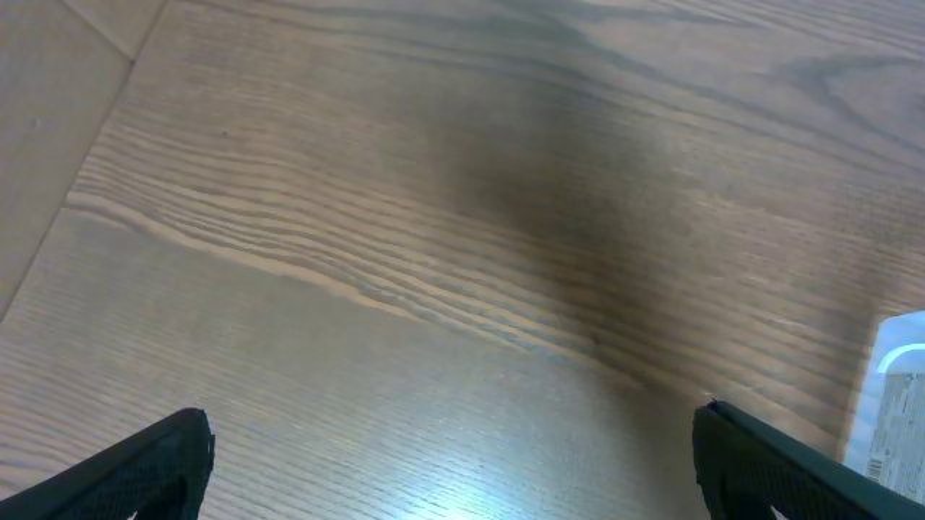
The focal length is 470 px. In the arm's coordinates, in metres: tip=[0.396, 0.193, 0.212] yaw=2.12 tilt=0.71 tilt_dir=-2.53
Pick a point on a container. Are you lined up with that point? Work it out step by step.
Container: pixel (902, 390)
Spot straight below the gripper: (481, 395)
Offset right in the image: about 0.267 m
Offset up in the image: about 0.005 m
Image right, in the arm's axes = (cos(yaw), sin(yaw)) = (cos(2.12), sin(2.12)) = (-0.522, 0.853)
Image up, in the arm's axes = (-sin(yaw), cos(yaw)) = (-0.853, -0.522)
Move = offset right * image right + offset up * image up = 0.267 * (-0.522, 0.853) + 0.005 * (-0.853, -0.522) = (-0.144, 0.225) m
Goal = tip + move = (0.396, 0.193) + (-0.144, 0.225) = (0.252, 0.418) m
Distance to move = sqrt((-0.144)^2 + 0.225^2) = 0.267 m
Lined up (within 0.02 m)? 0.267 >= 0.02, so no
